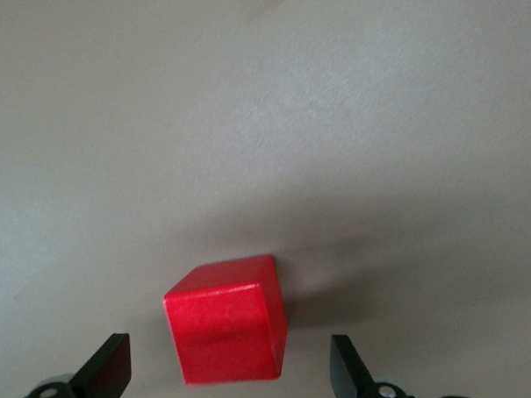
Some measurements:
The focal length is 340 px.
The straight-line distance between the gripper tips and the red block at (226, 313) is 0.021 metres.
